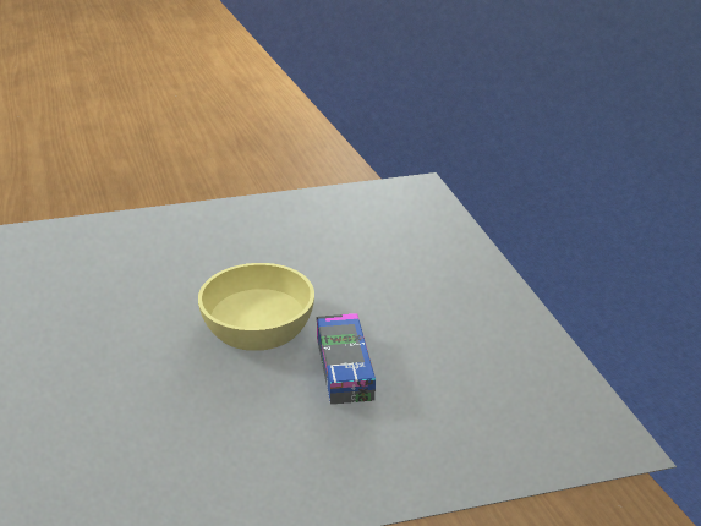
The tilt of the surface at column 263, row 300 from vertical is 90 deg.
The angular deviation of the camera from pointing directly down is 57 deg.
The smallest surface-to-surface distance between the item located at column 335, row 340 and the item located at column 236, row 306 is 0.006 meters.
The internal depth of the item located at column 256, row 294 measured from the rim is 0.018 meters.
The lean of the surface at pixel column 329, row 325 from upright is 90 deg.
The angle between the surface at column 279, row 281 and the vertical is 18 deg.
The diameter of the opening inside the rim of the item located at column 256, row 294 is 0.076 meters.
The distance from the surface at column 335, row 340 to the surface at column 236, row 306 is 0.091 meters.
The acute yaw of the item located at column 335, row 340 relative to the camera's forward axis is 10 deg.
